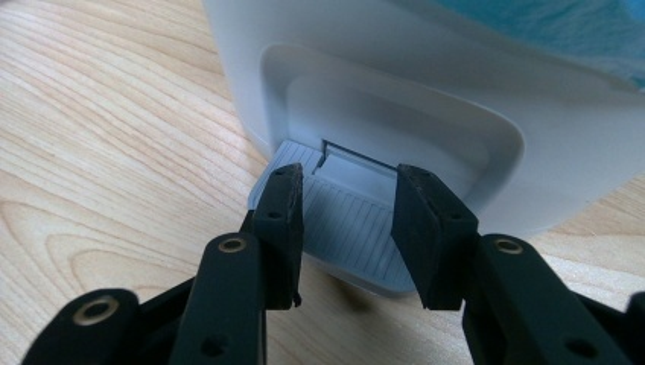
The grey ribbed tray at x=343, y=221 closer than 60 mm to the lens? no
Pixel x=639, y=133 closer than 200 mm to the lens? yes
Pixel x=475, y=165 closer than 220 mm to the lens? yes
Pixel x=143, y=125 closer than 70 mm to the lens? no
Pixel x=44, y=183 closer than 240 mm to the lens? yes
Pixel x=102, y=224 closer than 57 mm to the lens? no
